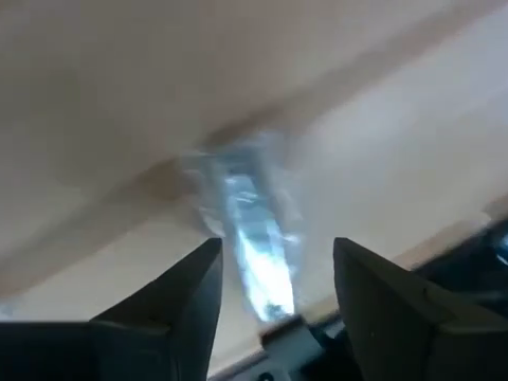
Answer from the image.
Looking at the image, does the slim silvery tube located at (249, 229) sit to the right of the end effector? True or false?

false

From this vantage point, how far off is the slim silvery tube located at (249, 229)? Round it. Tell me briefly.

The z-distance from the camera to the slim silvery tube located at (249, 229) is 5 in.

